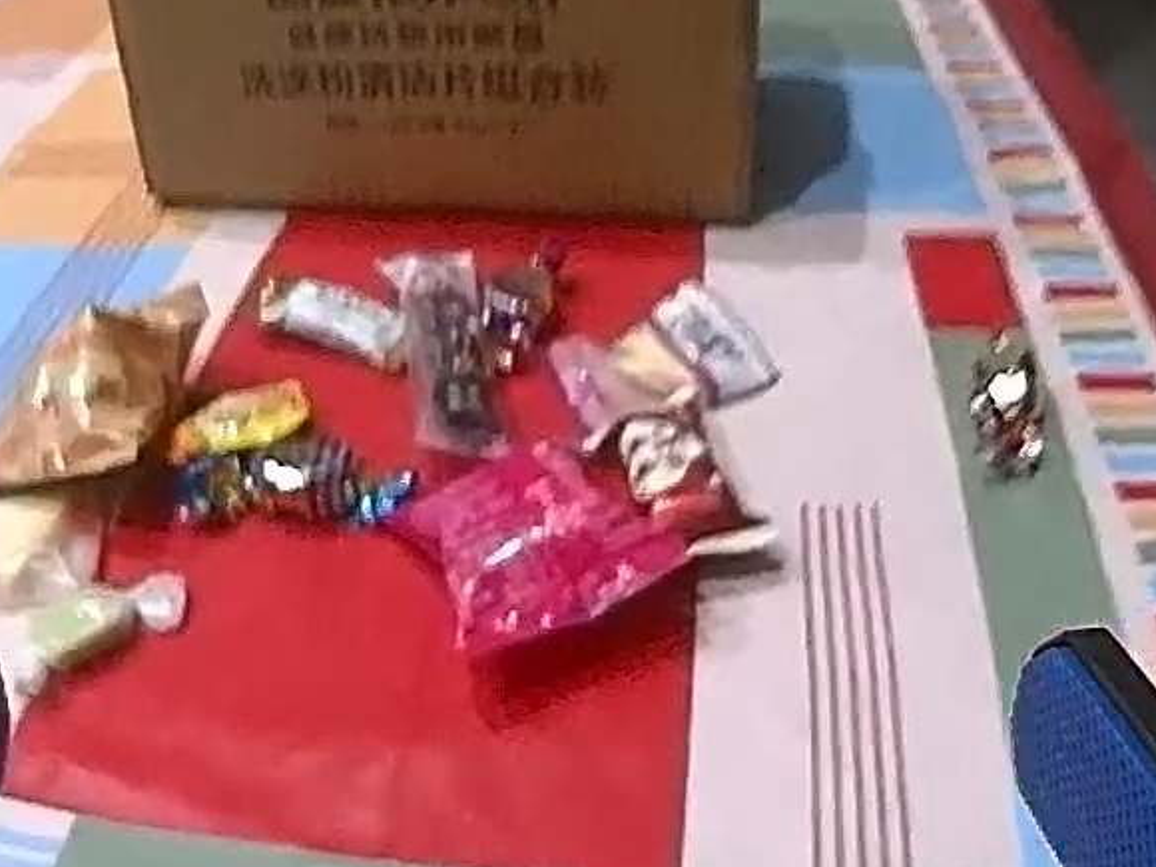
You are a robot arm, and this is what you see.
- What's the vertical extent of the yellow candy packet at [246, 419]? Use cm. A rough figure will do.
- 2 cm
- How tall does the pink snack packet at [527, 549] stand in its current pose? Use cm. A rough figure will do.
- 3 cm
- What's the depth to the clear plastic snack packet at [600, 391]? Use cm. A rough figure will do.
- 35 cm
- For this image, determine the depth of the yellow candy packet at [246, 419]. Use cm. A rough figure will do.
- 33 cm
